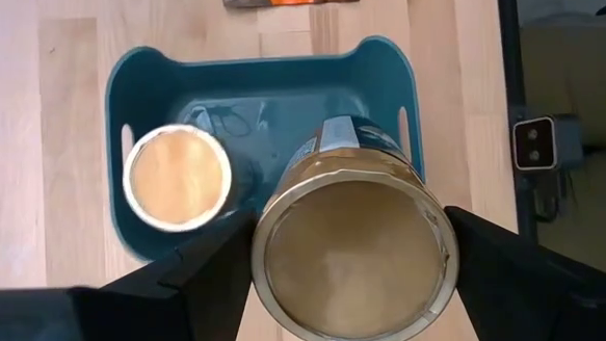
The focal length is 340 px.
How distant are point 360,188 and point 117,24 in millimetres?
307

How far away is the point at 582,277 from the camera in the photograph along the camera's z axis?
60 mm

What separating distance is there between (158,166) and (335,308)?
0.431 ft

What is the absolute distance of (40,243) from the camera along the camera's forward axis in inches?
11.34

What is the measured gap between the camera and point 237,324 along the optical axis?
0.088 m

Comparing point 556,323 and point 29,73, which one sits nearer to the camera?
point 556,323

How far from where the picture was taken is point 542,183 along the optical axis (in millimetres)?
305

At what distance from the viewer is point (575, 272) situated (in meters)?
0.062

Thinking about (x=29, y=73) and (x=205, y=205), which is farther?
(x=29, y=73)

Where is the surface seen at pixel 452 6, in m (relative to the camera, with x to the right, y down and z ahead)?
(0.147, -0.160, 0.320)

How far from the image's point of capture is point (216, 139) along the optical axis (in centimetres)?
18.9

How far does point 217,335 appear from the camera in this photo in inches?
2.95

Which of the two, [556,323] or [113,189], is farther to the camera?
[113,189]

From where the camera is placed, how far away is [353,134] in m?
0.120

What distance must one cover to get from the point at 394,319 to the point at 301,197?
45 mm

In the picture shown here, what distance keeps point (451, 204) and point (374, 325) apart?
0.242 meters

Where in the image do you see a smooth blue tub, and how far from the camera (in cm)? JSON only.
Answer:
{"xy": [148, 82], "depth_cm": 24.2}

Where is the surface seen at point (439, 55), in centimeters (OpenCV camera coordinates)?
(13.0, -11.0, 31.5)
